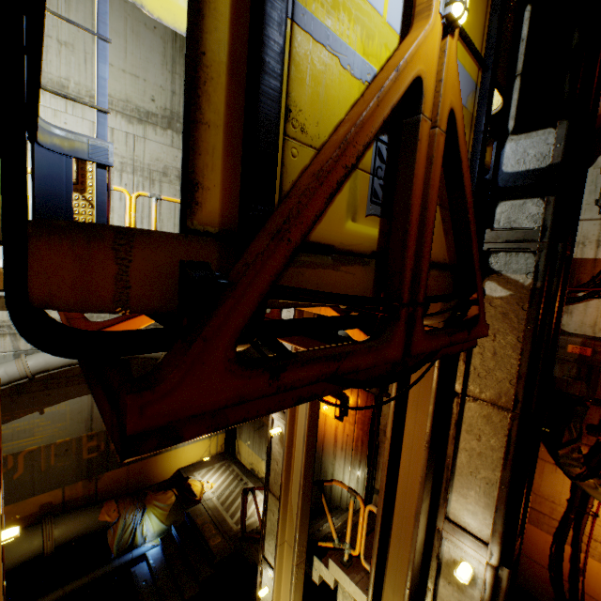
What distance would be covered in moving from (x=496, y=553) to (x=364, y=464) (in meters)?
4.60

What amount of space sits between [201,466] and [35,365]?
6599 millimetres

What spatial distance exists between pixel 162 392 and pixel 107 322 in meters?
1.33

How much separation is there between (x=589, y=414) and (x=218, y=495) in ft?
32.1

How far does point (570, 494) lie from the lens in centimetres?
438

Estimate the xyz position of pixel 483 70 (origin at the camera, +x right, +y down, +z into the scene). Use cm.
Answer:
(121, -152, 199)

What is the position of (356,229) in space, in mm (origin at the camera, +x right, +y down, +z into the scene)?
(254, -323, 1368)

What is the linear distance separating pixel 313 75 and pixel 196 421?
1.23m

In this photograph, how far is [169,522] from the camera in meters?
9.36

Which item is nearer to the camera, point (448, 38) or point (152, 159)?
point (448, 38)

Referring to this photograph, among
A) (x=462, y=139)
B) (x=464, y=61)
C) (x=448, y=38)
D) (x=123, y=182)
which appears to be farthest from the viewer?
(x=123, y=182)

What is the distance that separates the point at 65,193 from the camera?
285cm

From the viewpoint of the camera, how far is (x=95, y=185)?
3.07 metres

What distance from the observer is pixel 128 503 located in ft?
28.8

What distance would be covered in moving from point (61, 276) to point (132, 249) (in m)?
0.18

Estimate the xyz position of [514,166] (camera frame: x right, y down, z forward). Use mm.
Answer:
(1930, -1209, 2715)

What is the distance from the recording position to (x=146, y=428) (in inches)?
28.0

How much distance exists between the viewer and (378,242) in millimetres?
1496

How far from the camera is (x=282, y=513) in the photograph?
196 inches

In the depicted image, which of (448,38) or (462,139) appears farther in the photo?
(462,139)

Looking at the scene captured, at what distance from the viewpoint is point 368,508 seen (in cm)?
486

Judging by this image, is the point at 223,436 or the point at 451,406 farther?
the point at 223,436

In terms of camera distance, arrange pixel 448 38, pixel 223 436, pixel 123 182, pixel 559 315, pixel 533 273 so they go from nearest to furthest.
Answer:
pixel 448 38 → pixel 533 273 → pixel 559 315 → pixel 123 182 → pixel 223 436
